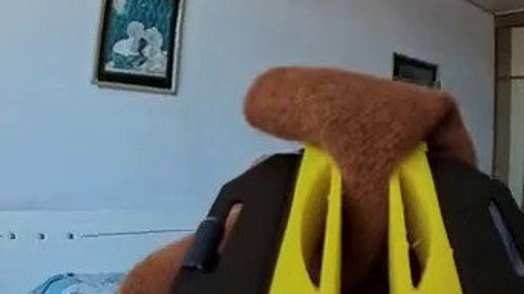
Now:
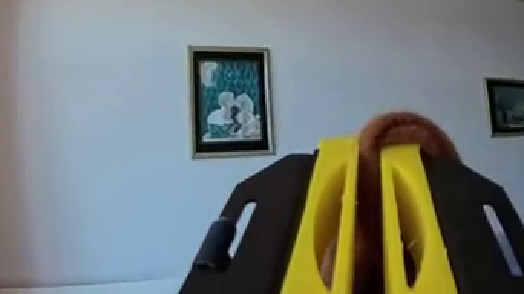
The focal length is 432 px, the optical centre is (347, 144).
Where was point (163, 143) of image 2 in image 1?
[64, 66]
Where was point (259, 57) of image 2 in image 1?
out of view
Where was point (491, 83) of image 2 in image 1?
[398, 59]
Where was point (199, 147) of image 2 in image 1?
[101, 75]
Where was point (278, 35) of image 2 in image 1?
out of view
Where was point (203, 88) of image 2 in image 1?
[113, 14]
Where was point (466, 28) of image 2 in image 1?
[382, 3]
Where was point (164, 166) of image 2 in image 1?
[63, 91]
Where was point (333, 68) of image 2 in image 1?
[247, 17]
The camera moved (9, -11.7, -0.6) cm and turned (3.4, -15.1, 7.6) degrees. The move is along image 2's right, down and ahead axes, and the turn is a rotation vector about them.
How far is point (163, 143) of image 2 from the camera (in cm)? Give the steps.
In image 1: (64, 66)
Lens distortion: too large to triangulate
Depth by eye ≈ 240.6 cm
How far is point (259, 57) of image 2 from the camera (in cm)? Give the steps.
In image 1: out of view, so can't triangulate
Depth by eye ≈ 274.7 cm
